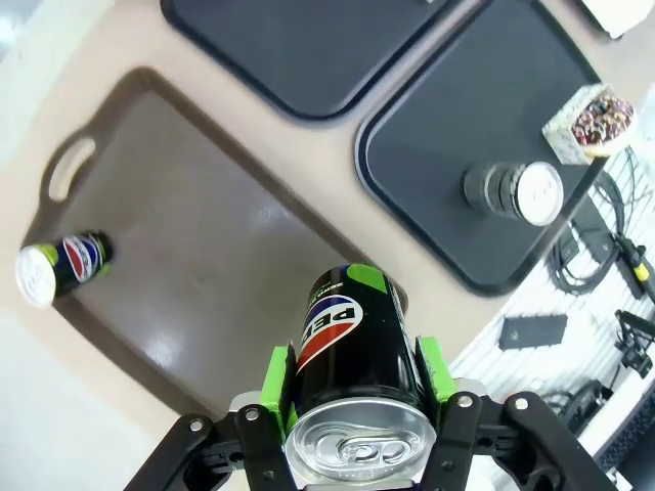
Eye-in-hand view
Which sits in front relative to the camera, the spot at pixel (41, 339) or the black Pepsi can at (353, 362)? The black Pepsi can at (353, 362)
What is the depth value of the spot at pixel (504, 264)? 41.1cm
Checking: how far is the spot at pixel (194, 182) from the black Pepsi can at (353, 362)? 30.4cm
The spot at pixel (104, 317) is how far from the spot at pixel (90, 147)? 19.6cm
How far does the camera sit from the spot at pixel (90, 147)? 33.5cm
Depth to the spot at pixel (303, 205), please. 37.6cm
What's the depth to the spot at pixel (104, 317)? 38.1cm
